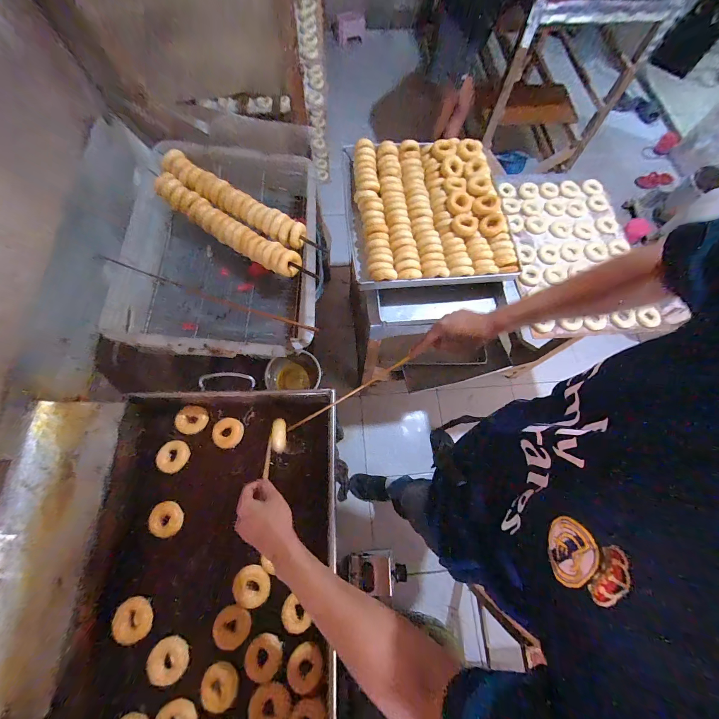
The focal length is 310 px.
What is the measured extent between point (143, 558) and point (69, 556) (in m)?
0.12

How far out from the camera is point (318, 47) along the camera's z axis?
135.0 cm

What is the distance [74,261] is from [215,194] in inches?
15.37

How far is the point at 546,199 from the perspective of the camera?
1.07 meters

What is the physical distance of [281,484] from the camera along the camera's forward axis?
2.320 ft

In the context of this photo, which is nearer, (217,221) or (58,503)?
(58,503)

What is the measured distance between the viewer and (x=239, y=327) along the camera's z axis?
862 mm

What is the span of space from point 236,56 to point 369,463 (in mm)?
1620

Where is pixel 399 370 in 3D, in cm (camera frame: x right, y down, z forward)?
(18.6, 4.9, 142.0)

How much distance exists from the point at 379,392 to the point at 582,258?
3.221 feet

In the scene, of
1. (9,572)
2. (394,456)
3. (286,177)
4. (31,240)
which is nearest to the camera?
(9,572)

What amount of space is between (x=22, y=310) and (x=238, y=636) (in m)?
0.80

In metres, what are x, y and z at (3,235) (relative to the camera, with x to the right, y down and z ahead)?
(-0.758, -0.263, 0.650)

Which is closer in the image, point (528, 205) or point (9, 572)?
point (9, 572)

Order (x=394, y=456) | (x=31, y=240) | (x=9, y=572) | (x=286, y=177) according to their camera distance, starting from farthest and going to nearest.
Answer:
(x=394, y=456), (x=286, y=177), (x=31, y=240), (x=9, y=572)

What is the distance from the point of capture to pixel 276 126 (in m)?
1.00

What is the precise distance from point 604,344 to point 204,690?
5.971 feet

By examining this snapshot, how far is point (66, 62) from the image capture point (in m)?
0.72

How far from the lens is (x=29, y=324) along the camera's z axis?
64.6cm

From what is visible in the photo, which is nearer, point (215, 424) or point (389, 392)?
point (215, 424)

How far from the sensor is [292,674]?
0.59 meters

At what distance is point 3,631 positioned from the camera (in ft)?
1.67

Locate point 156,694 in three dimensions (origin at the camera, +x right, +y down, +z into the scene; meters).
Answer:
(-0.382, 0.631, 0.574)
